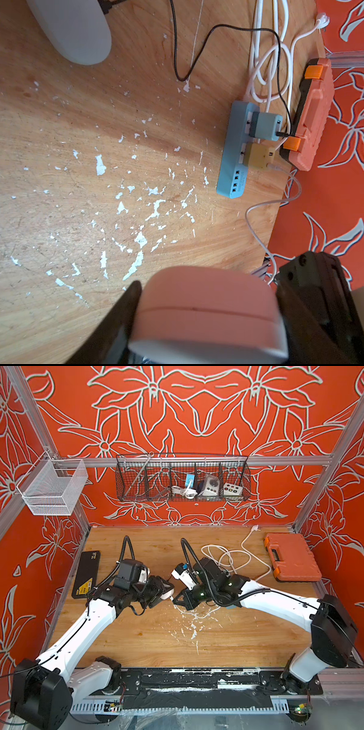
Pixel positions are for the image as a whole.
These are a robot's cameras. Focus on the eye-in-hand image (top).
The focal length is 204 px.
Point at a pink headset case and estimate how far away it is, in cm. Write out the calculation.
Position in the image: (206, 312)
Opposite edges: (135, 315), (280, 315)
Apparent size = 280 − 135 = 145 px
Physical size ≈ 5.1 cm
Depth = focal length × physical size ÷ apparent size = 204 × 5.1 ÷ 145 = 7.2 cm
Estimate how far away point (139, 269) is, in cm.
28.1
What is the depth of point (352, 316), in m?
0.123
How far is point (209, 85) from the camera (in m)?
0.297
